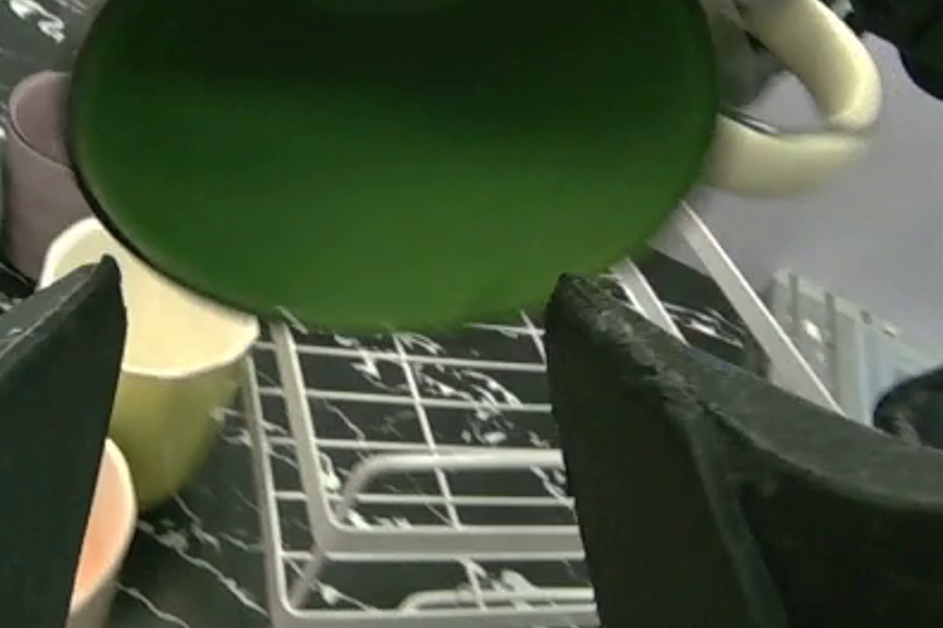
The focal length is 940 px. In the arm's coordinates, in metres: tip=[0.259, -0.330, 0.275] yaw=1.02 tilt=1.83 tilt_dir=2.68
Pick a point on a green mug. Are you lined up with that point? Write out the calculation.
Green mug: pixel (409, 34)
Spot straight below the gripper: (329, 297)
Gap right in the picture ≈ 0.011 m
Gap up in the picture ≈ 0.071 m
Picture right, in the arm's axes = (cos(yaw), sin(yaw)) = (cos(1.02), sin(1.02)) = (0.523, 0.852)
Picture up, in the arm's axes = (-sin(yaw), cos(yaw)) = (-0.852, 0.523)
Move = gap right · picture right + gap up · picture up = 0.011 · (0.523, 0.852) + 0.071 · (-0.852, 0.523) = (-0.055, 0.047) m
Target = tip + move = (0.259, -0.330) + (-0.055, 0.047) = (0.204, -0.283) m
Length of the move = √((-0.055)² + 0.047²) = 0.072 m
Lined up (within 0.02 m)? 0.072 ≥ 0.02, so no
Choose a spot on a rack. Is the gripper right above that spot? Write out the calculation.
Rack: pixel (445, 495)
Spot straight below the gripper: (329, 297)
Gap right in the picture ≈ 0.138 m
Gap up in the picture ≈ 0.177 m (measured in the arm's xy plane; from this camera angle, the point appears below the landing spot)
Picture right, in the arm's axes = (cos(yaw), sin(yaw)) = (cos(1.02), sin(1.02)) = (0.523, 0.852)
Picture up, in the arm's axes = (-sin(yaw), cos(yaw)) = (-0.852, 0.523)
Move = gap right · picture right + gap up · picture up = 0.138 · (0.523, 0.852) + 0.177 · (-0.852, 0.523) = (-0.079, 0.210) m
Target = tip + move = (0.259, -0.330) + (-0.079, 0.210) = (0.180, -0.120) m
Length of the move = √((-0.079)² + 0.210²) = 0.224 m
Lined up (within 0.02 m)? 0.224 ≥ 0.02, so no
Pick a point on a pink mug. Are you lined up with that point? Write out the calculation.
Pink mug: pixel (48, 201)
Spot straight below the gripper: (329, 297)
Gap right in the picture ≈ -0.082 m
Gap up in the picture ≈ 0.246 m
Picture right, in the arm's axes = (cos(yaw), sin(yaw)) = (cos(1.02), sin(1.02)) = (0.523, 0.852)
Picture up, in the arm's axes = (-sin(yaw), cos(yaw)) = (-0.852, 0.523)
Move = gap right · picture right + gap up · picture up = -0.082 · (0.523, 0.852) + 0.246 · (-0.852, 0.523) = (-0.252, 0.059) m
Target = tip + move = (0.259, -0.330) + (-0.252, 0.059) = (0.007, -0.271) m
Length of the move = √((-0.252)² + 0.059²) = 0.259 m
Lined up (within 0.02 m)? 0.259 ≥ 0.02, so no
